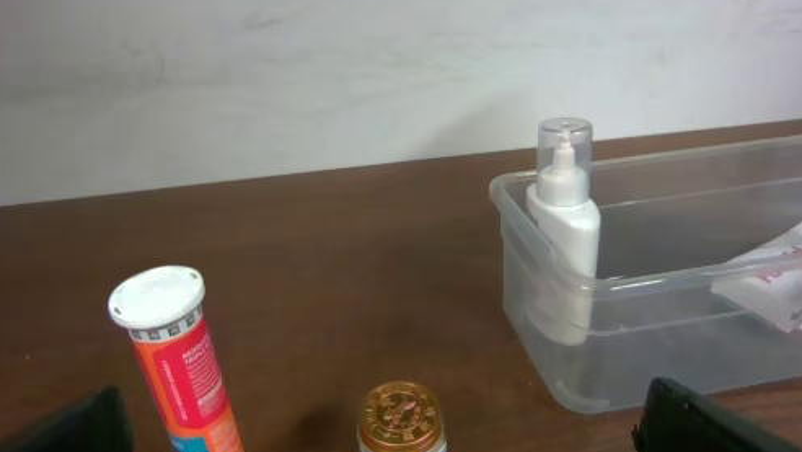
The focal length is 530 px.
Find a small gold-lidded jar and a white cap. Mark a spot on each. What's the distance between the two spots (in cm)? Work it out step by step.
Small gold-lidded jar: at (400, 412), depth ≈ 24.7 cm
White cap: at (157, 296), depth ≈ 19.7 cm
Gap in the image plane ≈ 11.0 cm
Depth gap = 24.7 − 19.7 = 5.0 cm
Distance = √(gap in the image plane² + depth gap²) = √(11.0² + 5.0²) = 12.1 cm
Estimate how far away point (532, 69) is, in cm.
60.4
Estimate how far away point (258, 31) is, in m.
0.547
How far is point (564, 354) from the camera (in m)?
0.285
